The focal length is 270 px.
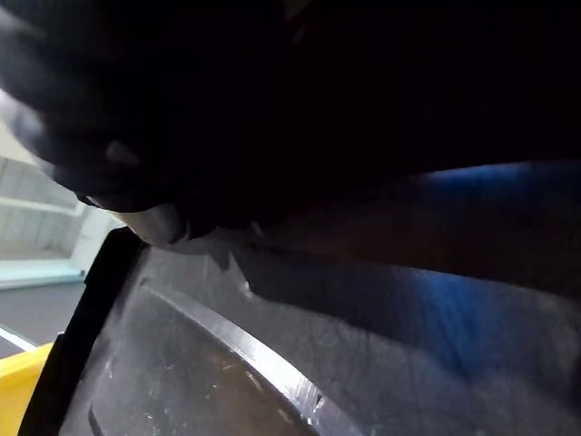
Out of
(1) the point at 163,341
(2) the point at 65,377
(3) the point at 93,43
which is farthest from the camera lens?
(2) the point at 65,377

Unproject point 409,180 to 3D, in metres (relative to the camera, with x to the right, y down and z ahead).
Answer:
(0.028, -0.010, 0.060)

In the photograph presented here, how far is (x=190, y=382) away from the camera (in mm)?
80

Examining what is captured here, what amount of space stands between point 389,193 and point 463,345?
0.032 meters

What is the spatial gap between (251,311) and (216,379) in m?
0.020

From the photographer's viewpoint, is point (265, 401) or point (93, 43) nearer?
point (93, 43)

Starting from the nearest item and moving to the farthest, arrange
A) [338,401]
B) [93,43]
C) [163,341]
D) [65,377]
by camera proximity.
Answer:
[93,43] < [338,401] < [163,341] < [65,377]

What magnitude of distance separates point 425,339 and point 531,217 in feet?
0.090

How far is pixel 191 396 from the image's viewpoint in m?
0.078

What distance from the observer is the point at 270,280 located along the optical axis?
78 mm

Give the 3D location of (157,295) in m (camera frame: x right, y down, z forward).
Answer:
(-0.048, 0.026, 0.106)

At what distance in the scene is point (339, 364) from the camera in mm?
57

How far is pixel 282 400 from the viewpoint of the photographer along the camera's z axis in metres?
0.064

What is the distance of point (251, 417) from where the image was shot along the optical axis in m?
0.064

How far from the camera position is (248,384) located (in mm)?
69

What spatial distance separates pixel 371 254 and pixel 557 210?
0.103 ft

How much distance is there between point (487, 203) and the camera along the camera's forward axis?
0.167 feet

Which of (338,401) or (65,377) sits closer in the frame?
(338,401)

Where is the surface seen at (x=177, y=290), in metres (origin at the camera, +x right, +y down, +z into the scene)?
(-0.038, 0.023, 0.100)

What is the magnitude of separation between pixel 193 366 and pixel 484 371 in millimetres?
72

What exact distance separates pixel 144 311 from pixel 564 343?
11.6 cm

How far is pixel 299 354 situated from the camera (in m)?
0.063

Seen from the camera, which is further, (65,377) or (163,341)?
(65,377)
